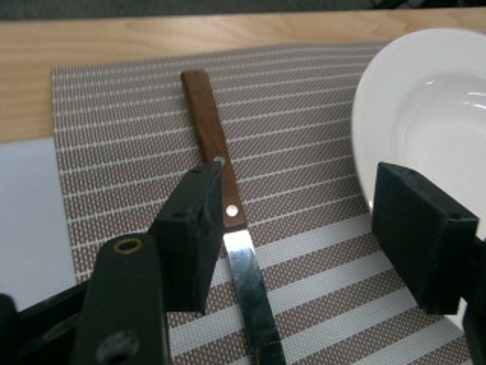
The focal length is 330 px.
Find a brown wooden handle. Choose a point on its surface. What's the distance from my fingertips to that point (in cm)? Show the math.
Where the fingertips would meet: at (295, 188), depth ≈ 11.2 cm
Brown wooden handle: at (210, 128), depth ≈ 18.4 cm
Forward = object depth - fingertip depth = 18.4 - 11.2 = 7.2 cm
Right of the fingertips ≈ -4.1 cm
Down from the fingertips ≈ -3.2 cm
Distance = √(forward² + right² + down²) = √(7.2² + (-4.1)² + (-3.2)²) = 8.9 cm
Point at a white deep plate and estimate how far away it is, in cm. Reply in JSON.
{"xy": [477, 128], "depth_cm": 23.8}
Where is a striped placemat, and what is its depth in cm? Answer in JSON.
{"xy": [309, 92], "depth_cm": 22.8}
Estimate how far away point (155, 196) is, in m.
0.17
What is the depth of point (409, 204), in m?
0.09
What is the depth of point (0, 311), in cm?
5.7
